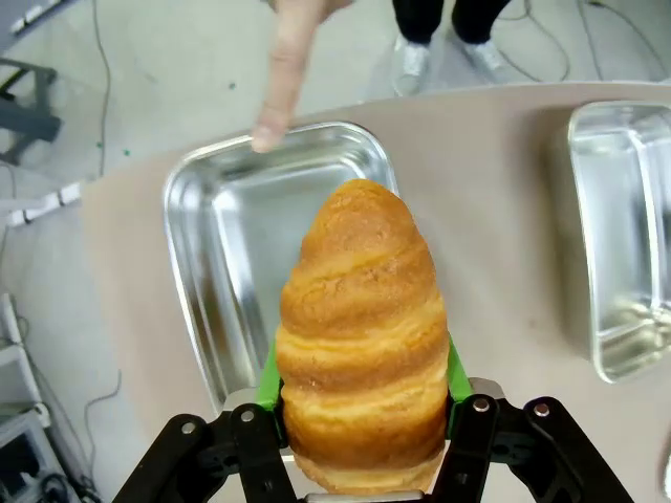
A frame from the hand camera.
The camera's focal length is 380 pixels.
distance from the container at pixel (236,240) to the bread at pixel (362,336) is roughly 6.7 in
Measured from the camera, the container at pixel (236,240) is 9.8 in away.
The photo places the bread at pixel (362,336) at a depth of 3.9 in.
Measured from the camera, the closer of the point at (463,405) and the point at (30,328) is the point at (463,405).
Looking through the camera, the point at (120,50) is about 43.7 in away.
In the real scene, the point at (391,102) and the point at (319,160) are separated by 2.6 in, point to point.
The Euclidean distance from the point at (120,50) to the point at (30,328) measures 46.3 in.
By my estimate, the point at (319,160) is 9.0 in from the camera.
